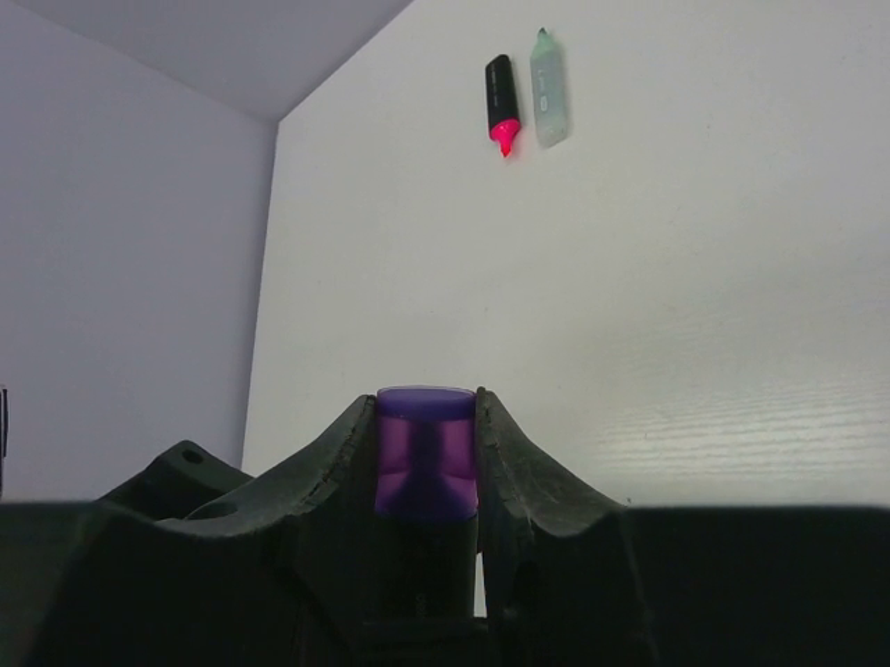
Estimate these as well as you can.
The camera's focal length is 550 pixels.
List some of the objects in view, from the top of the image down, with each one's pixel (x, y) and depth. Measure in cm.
translucent green tube: [547, 57]; 40.8 cm
black and pink highlighter: [504, 121]; 42.4 cm

